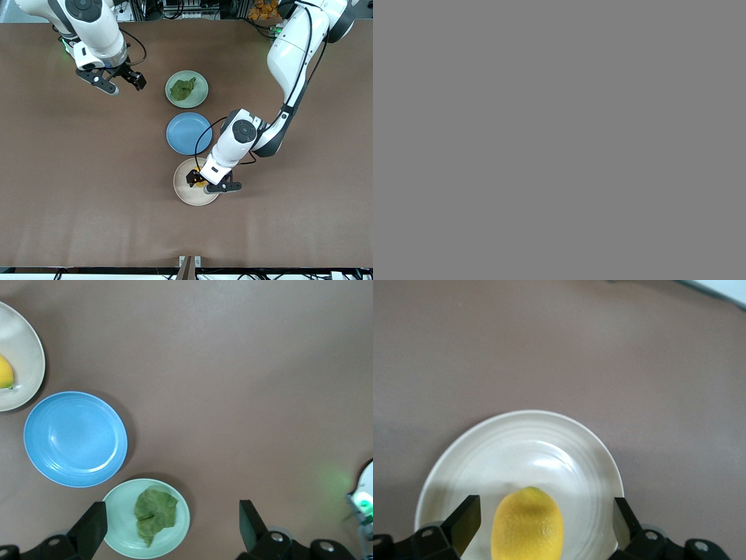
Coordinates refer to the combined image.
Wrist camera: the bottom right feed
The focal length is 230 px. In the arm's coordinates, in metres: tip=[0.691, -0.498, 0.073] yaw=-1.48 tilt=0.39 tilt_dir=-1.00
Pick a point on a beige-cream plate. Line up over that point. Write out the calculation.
Beige-cream plate: at (548, 444)
Spot straight below the gripper: (539, 500)
Offset right in the picture ≈ 0.021 m
Offset up in the picture ≈ 0.046 m
Picture right, in the arm's axes = (cos(yaw), sin(yaw)) = (cos(-1.48), sin(-1.48)) = (0.091, -0.996)
Picture up, in the arm's axes = (-sin(yaw), cos(yaw)) = (0.996, 0.091)
Move = offset right × picture right + offset up × picture up = 0.021 × (0.091, -0.996) + 0.046 × (0.996, 0.091) = (0.048, -0.017) m
Target = tip + move = (0.691, -0.498) + (0.048, -0.017) = (0.739, -0.515) m
Length of the move = √(0.048² + (-0.017)²) = 0.051 m
Already lined up (within 0.02 m)? 0.051 ≥ 0.02, so no
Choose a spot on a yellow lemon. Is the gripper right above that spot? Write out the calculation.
Yellow lemon: at (527, 525)
Spot straight below the gripper: (539, 500)
Offset right in the picture ≈ -0.011 m
Offset up in the picture ≈ -0.014 m
Picture right, in the arm's axes = (cos(yaw), sin(yaw)) = (cos(-1.48), sin(-1.48)) = (0.091, -0.996)
Picture up, in the arm's axes = (-sin(yaw), cos(yaw)) = (0.996, 0.091)
Move = offset right × picture right + offset up × picture up = -0.011 × (0.091, -0.996) + (-0.014) × (0.996, 0.091) = (-0.015, 0.010) m
Target = tip + move = (0.691, -0.498) + (-0.015, 0.010) = (0.676, -0.488) m
Length of the move = √((-0.015)² + 0.010²) = 0.018 m
Lined up (within 0.02 m)? 0.018 < 0.02, so yes
